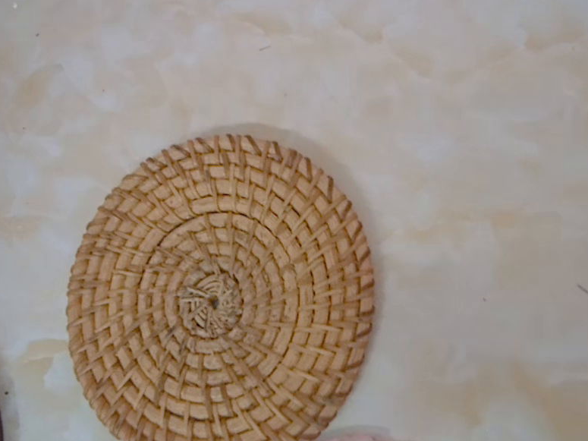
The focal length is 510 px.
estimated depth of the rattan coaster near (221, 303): 171 millimetres
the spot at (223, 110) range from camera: 200 millimetres
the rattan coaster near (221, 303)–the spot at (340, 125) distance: 73 millimetres
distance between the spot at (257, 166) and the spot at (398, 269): 59 millimetres
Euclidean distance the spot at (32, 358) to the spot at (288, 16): 153 millimetres
